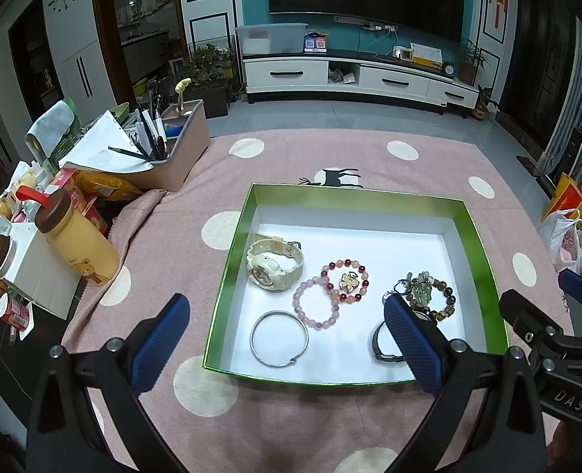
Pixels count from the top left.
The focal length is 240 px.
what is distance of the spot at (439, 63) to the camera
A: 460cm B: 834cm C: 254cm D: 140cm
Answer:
D
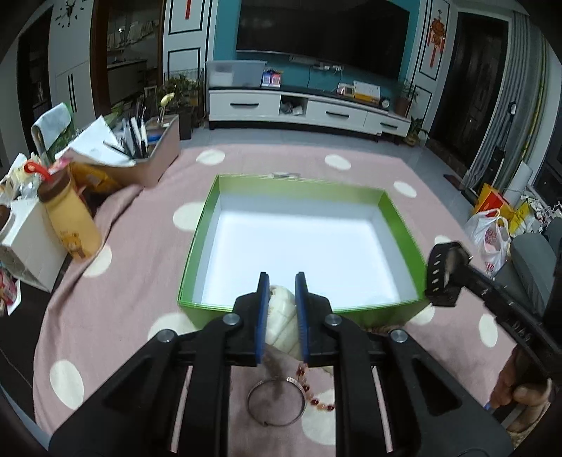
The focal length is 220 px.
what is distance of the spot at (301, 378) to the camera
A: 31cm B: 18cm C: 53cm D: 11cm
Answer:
B
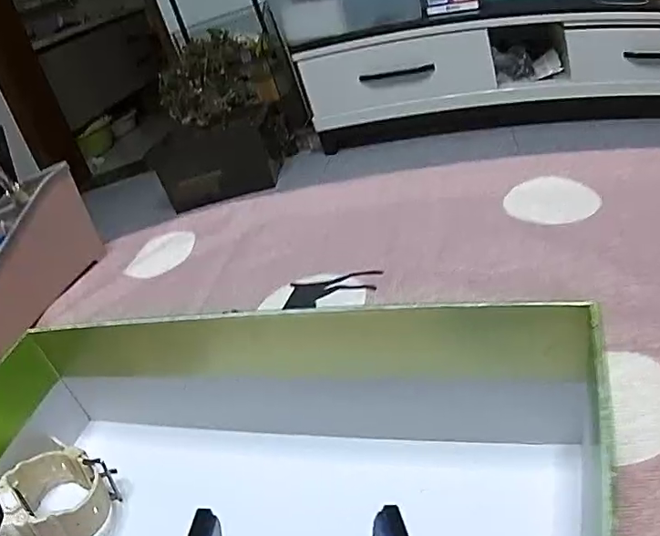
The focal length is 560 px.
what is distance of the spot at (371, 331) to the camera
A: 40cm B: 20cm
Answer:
B
